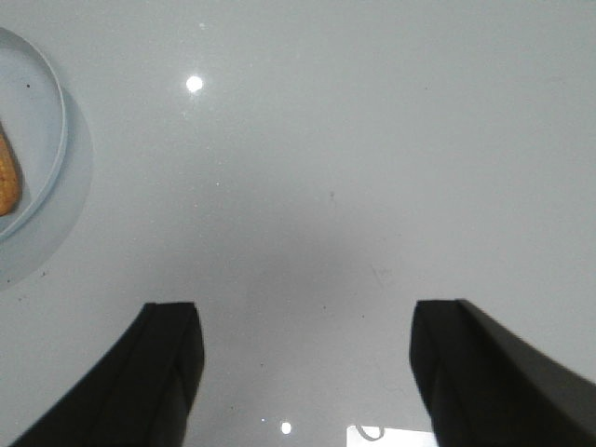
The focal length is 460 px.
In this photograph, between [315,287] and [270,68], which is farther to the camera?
[270,68]

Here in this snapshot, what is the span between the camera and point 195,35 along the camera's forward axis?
0.351 metres

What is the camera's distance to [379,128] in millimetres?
328

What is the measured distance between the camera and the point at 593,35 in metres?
0.342

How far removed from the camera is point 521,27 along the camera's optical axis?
34.6cm

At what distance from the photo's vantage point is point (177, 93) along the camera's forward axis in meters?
0.339

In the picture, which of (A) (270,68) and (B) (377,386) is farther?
(A) (270,68)

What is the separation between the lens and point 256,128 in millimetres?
330

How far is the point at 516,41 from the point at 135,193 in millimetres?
298

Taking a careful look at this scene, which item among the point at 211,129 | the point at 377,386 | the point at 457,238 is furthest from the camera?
the point at 211,129

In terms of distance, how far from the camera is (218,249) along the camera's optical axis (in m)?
0.310

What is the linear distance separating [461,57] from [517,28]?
4.9cm

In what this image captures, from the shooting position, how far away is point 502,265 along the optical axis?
30.2 centimetres

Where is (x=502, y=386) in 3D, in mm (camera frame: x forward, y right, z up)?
(81, 36, -30)

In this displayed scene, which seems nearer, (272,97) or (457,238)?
(457,238)

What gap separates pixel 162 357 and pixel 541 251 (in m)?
0.285

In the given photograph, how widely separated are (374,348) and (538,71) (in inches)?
9.12

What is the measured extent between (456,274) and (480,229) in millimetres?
35

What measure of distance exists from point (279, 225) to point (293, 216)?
0.038ft

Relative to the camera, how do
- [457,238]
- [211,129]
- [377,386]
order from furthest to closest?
[211,129] → [457,238] → [377,386]

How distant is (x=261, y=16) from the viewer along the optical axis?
1.160 feet

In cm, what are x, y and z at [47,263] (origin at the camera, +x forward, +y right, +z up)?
(31.0, -16.6, -3.4)

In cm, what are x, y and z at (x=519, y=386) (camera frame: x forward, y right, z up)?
(7.7, 3.8, -2.9)
